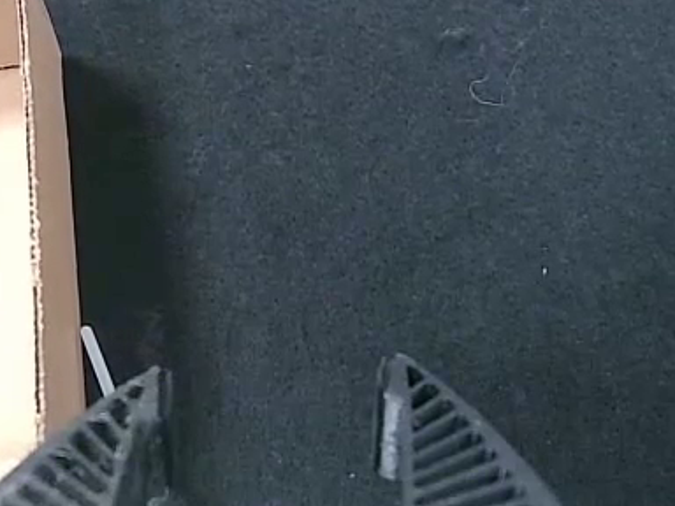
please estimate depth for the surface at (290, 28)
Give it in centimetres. 25.4 cm
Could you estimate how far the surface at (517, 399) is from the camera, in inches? 7.9 in
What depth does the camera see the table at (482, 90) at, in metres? 0.245 m
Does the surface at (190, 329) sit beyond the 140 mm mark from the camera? yep
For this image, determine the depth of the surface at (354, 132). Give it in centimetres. 23.6 cm
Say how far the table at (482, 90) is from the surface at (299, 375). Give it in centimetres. 10.4 cm
